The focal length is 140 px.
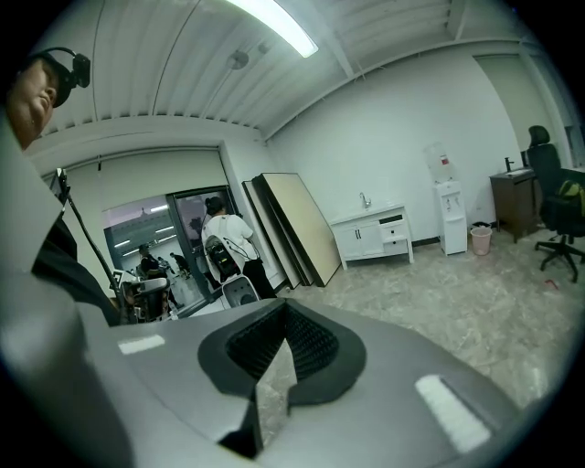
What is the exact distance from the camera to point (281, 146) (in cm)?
256.9

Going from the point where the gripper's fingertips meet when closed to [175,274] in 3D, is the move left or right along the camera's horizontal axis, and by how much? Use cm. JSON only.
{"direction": "left", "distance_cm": 141.7}

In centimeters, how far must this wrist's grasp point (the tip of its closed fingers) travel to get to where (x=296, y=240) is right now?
179.7

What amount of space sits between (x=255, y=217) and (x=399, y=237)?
194.8cm

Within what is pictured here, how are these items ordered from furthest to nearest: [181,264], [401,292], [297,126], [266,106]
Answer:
[297,126] > [266,106] > [181,264] > [401,292]

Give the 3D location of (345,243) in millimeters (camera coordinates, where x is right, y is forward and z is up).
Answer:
(815, 1934, -188)

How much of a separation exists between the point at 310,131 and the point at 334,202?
1361 millimetres

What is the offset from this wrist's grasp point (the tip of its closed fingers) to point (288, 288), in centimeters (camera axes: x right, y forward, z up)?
(-0.7, 197.2, -85.4)

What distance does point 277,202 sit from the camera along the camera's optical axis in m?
1.901

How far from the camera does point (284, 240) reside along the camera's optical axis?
204.7cm

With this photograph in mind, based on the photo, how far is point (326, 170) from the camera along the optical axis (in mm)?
2232

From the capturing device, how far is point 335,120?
1.852m

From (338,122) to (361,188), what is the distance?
1.148m

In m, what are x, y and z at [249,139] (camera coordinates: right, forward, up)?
(-0.760, 2.345, 1.771)

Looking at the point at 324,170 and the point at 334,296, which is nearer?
the point at 334,296

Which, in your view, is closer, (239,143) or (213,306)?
(213,306)

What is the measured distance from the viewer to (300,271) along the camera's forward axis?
6.651ft

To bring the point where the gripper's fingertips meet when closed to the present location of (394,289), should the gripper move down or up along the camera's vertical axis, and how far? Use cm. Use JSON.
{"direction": "down", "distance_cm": 57.6}

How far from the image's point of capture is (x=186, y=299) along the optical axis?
142.2 centimetres

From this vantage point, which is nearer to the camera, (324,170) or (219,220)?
(219,220)

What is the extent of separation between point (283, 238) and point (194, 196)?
1.445 meters

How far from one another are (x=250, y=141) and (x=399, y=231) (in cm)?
284.0

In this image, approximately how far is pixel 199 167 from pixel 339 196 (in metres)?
2.298

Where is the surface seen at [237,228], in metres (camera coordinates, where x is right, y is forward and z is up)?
(-0.590, 1.512, 0.031)

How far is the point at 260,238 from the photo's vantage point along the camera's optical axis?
209.0 centimetres

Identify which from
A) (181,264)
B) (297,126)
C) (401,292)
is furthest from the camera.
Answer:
(297,126)

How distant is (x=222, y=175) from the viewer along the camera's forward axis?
206.5 cm
